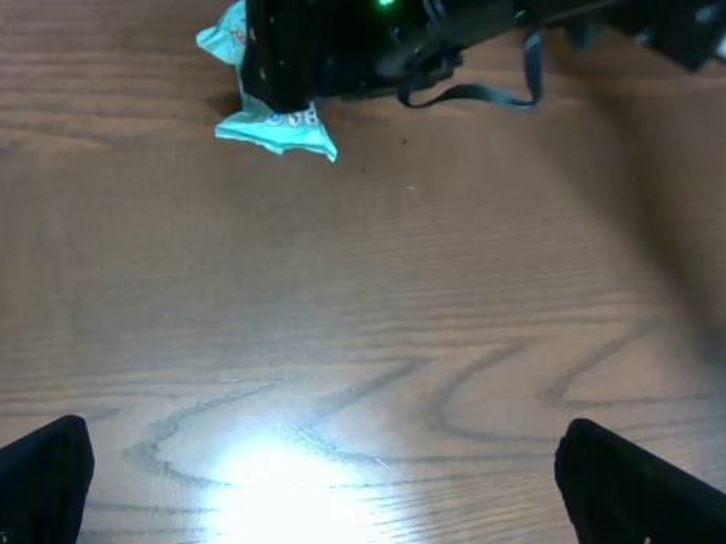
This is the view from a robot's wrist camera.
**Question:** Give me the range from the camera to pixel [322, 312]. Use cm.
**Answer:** 35.3 centimeters

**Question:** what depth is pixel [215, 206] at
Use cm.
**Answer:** 34.0 centimeters

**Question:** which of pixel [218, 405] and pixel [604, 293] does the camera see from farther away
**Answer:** Pixel [604, 293]

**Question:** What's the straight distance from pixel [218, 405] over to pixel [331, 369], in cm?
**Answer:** 8.3 centimeters

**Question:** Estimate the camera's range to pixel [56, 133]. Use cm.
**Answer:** 31.9 centimeters

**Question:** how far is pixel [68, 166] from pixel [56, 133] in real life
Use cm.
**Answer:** 2.4 centimeters

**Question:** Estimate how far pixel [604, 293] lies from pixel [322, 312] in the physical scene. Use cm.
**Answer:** 22.3 centimeters

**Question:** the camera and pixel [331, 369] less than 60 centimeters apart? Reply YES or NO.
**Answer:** YES

